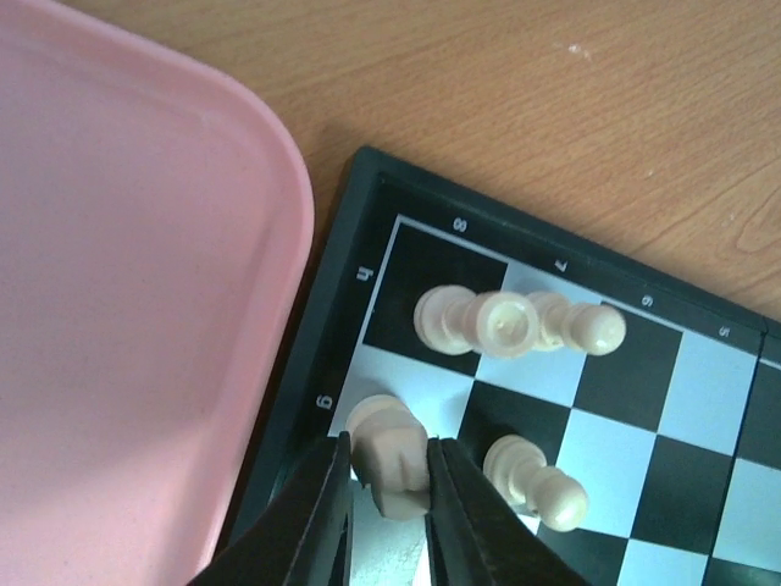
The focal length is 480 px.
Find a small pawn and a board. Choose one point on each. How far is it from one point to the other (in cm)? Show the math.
Small pawn: pixel (494, 324), depth ≈ 9.2 cm
Board: pixel (660, 424), depth ≈ 14.1 cm
Offset in the image plane ≈ 6.9 cm
Depth offset = 14.1 - 9.2 = 4.9 cm
Total distance = sqrt(offset in the image plane^2 + depth offset^2) = sqrt(6.9^2 + 4.9^2) = 8.5 cm
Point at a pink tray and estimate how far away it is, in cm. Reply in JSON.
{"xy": [155, 194], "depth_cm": 11.5}
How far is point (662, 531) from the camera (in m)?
0.141
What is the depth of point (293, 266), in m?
0.112
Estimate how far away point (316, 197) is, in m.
0.128
